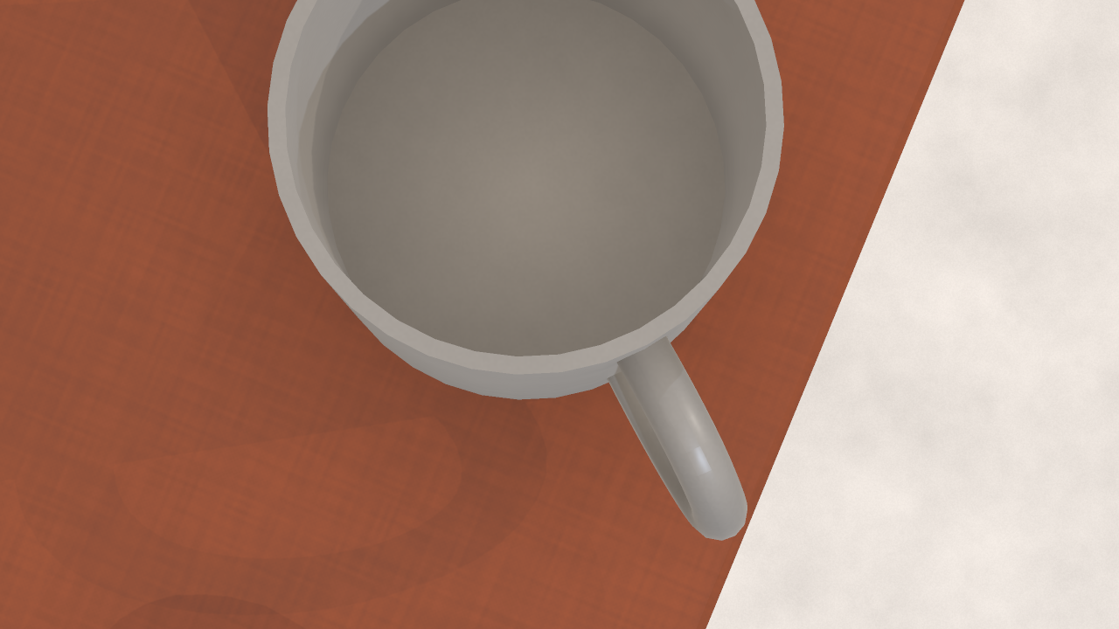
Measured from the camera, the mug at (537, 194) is 52.7 cm away.
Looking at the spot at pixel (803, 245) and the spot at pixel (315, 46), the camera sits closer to the spot at pixel (315, 46).
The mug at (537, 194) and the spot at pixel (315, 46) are 8.2 cm apart.
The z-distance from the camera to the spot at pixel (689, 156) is 52.8 cm.
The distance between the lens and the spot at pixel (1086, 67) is 126.4 cm.
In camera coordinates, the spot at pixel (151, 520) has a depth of 52.5 cm.
